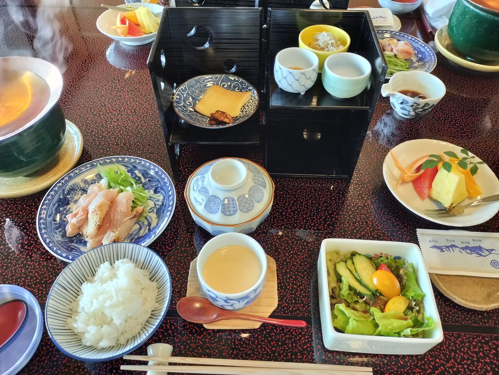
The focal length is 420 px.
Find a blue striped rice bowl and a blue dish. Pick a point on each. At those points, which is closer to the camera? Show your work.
Blue striped rice bowl: at (74, 288), depth ≈ 39.2 cm
Blue dish: at (80, 186), depth ≈ 49.3 cm
Compare the depths: 39.2 < 49.3
Answer: blue striped rice bowl
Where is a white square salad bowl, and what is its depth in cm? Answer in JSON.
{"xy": [368, 340], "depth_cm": 36.0}
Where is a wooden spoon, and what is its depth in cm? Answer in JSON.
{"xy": [217, 313], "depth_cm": 39.8}
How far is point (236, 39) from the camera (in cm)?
52.1
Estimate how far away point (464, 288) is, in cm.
42.3
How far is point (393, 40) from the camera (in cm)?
68.2
